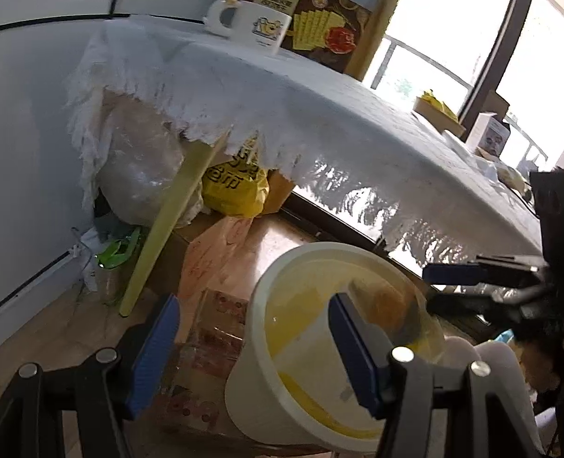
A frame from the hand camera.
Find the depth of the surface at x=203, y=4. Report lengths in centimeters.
59.0cm
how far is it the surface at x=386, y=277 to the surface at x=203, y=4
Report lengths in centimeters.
79.2cm
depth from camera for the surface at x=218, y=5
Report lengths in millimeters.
357mm
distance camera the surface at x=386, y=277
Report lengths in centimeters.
33.8cm
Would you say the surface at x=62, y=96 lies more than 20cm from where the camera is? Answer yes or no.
yes
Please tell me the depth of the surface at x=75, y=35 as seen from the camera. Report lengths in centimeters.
31.6cm
